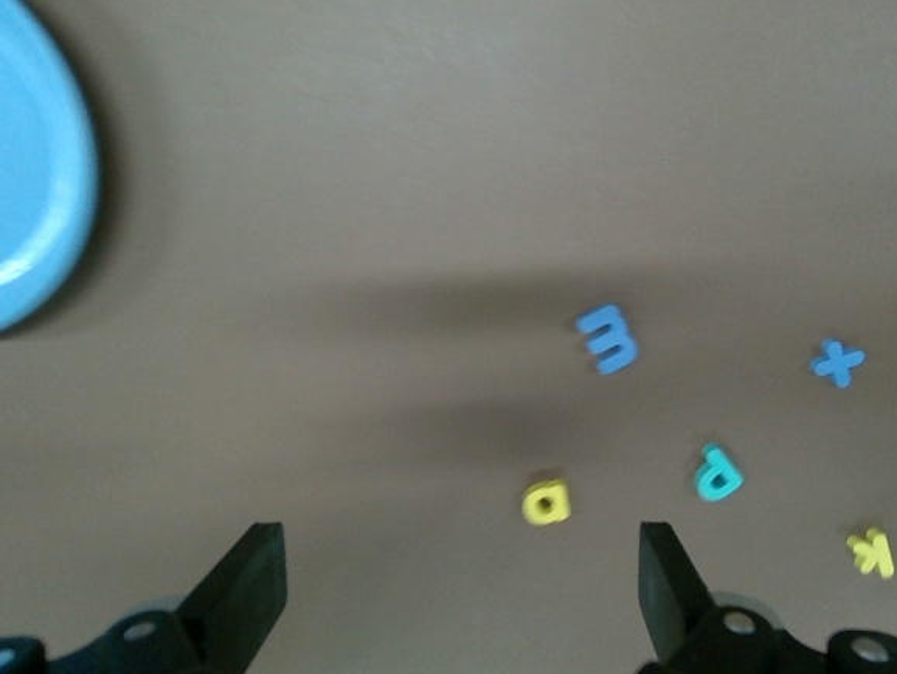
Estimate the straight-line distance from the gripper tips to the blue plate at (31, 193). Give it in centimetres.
28.4 cm
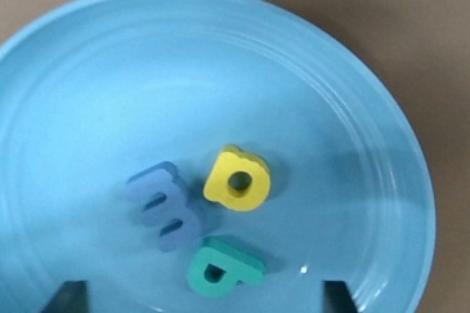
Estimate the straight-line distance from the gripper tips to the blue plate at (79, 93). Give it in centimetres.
9.5 cm
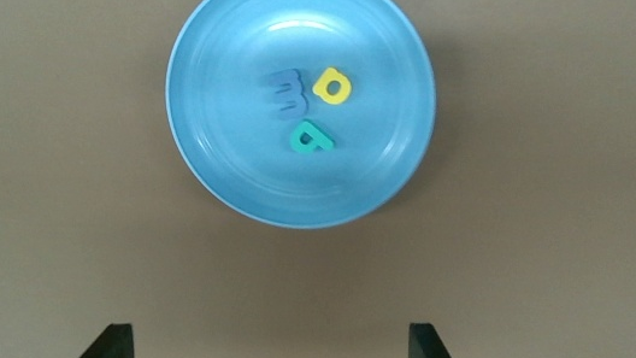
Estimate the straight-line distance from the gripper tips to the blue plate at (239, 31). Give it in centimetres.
23.8 cm
